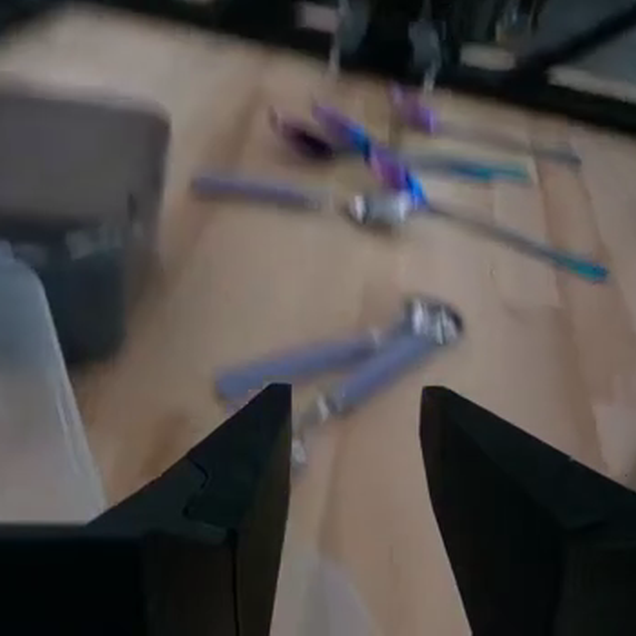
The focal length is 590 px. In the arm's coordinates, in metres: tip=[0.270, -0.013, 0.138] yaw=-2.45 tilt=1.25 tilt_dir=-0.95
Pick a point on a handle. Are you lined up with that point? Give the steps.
Handle: pixel (276, 192)
Going straight down, the gripper lands: below the picture
Offset right in the picture ≈ -0.013 m
Offset up in the picture ≈ 0.325 m
Picture right, in the arm's axes = (cos(yaw), sin(yaw)) = (cos(-2.45), sin(-2.45)) = (-0.770, -0.638)
Picture up, in the arm's axes = (-sin(yaw), cos(yaw)) = (0.638, -0.770)
Move = offset right * picture right + offset up * picture up = -0.013 * (-0.770, -0.638) + 0.325 * (0.638, -0.770) = (0.217, -0.242) m
Goal = tip + move = (0.270, -0.013) + (0.217, -0.242) = (0.487, -0.255) m
Length of the move = sqrt(0.217^2 + (-0.242)^2) = 0.325 m
Lined up (within 0.02 m)? 0.325 >= 0.02, so no
